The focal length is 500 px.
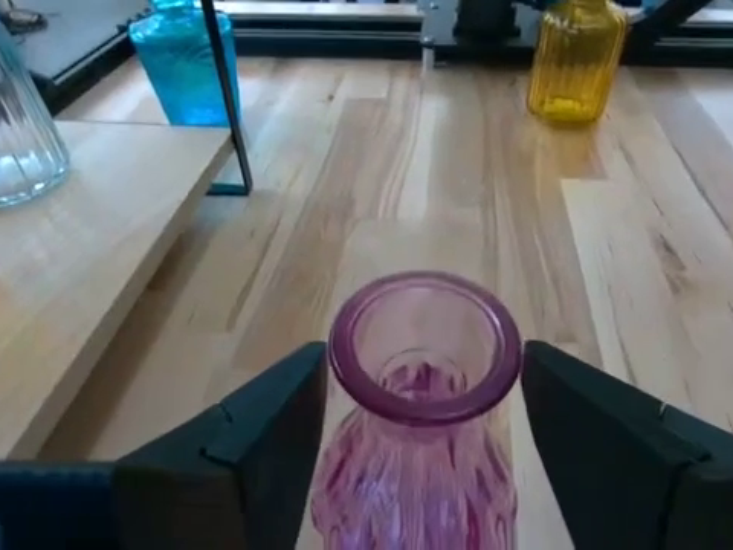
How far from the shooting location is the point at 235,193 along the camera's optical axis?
329 mm

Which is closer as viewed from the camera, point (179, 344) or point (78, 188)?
point (179, 344)

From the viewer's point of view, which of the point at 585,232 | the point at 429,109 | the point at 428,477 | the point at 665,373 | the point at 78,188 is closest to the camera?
the point at 428,477

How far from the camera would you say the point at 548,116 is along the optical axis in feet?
1.258

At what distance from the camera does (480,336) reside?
4.04 inches

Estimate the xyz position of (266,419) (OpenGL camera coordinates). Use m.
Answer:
(-0.014, -0.020, -0.069)

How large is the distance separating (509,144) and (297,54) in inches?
10.21

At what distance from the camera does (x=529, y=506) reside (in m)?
0.177

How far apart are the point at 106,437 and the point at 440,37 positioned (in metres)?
0.433

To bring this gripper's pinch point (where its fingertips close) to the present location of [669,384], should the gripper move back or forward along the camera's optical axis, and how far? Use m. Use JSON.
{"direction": "forward", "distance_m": 0.101}

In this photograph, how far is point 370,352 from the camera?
10.4 cm

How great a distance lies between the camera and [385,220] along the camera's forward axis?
0.303m

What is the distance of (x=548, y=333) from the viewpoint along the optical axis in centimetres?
23.4

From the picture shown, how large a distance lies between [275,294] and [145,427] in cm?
8.8

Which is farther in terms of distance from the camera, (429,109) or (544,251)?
(429,109)

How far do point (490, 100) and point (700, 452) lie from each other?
40.5cm

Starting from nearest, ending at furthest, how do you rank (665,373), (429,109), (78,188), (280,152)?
(665,373), (78,188), (280,152), (429,109)

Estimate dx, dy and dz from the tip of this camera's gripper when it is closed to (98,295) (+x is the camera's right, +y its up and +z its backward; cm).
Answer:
(-12.4, 1.2, -9.6)

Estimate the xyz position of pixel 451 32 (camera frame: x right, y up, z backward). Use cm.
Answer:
(8.3, 23.5, -47.7)

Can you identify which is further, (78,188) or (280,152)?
(280,152)

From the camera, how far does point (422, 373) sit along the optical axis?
0.365 ft

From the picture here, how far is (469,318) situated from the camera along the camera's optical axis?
10.5 cm

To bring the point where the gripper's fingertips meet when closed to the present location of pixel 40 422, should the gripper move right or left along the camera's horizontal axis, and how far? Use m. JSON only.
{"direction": "left", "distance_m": 0.123}

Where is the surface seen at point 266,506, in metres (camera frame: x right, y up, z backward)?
(-0.013, -0.031, -0.066)

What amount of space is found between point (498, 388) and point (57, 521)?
72 mm

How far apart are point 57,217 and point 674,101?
0.454 m

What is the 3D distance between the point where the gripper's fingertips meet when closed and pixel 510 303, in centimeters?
15.2
